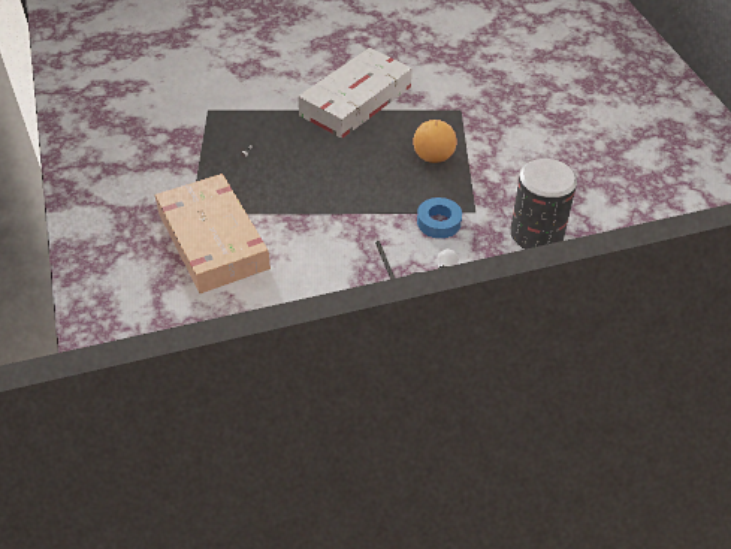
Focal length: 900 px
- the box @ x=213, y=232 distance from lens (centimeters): 117.2
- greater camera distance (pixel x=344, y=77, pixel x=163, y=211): pixel x=344, y=77
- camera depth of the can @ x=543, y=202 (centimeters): 113.1
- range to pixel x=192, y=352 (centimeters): 57.0
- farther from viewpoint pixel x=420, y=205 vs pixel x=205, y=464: pixel x=420, y=205
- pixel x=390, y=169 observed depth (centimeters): 131.4
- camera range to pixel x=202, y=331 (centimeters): 57.6
